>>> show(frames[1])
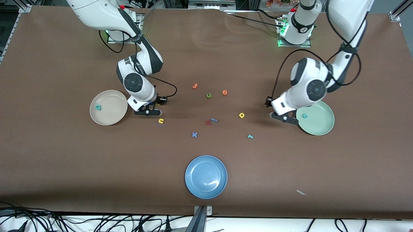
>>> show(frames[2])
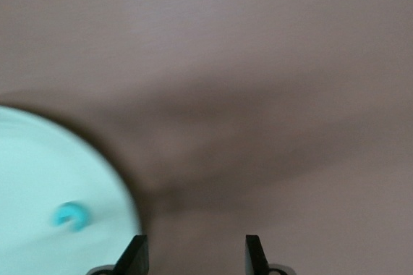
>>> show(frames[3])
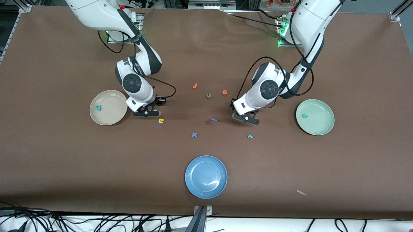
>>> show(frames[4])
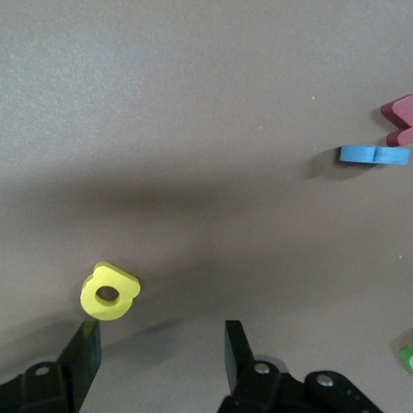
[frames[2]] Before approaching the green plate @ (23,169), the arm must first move 5 in to the left and 1 in up.
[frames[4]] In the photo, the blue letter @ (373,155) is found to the right of the gripper.
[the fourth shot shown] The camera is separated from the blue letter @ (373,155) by 6 in.
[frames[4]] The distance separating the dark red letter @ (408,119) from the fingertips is 7 in.
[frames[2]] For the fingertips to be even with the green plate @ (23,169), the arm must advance 2 in.
